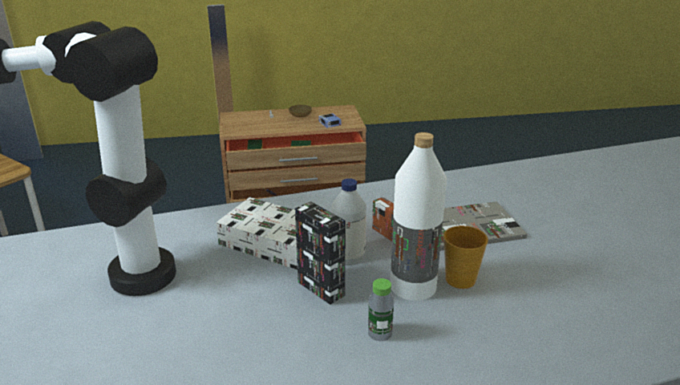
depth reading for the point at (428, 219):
1039 mm
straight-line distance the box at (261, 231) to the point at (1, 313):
488 mm
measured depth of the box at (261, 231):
1225 mm
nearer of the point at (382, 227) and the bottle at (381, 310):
The bottle at (381, 310)
